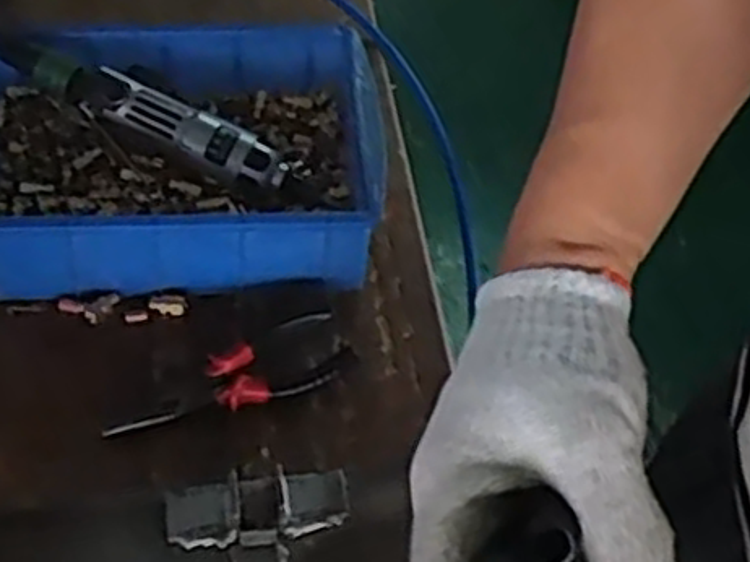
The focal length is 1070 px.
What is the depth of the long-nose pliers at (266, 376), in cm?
66.4
